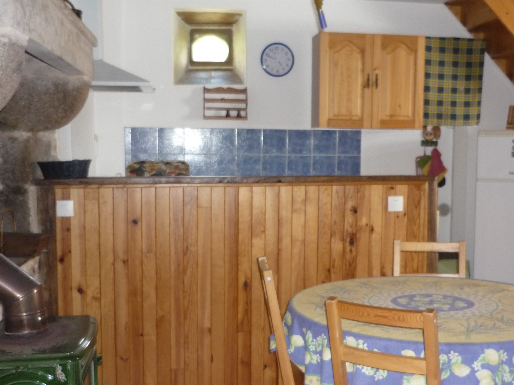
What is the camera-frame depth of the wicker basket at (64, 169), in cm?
356.3
